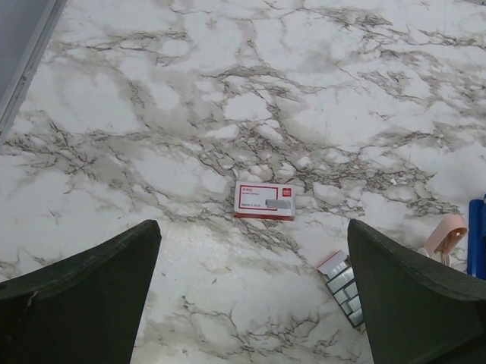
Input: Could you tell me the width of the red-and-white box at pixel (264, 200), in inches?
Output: Best guess: 1.5 in.
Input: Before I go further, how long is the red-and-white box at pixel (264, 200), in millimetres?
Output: around 67 mm
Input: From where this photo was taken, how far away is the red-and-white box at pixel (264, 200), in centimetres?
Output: 36.6 cm.
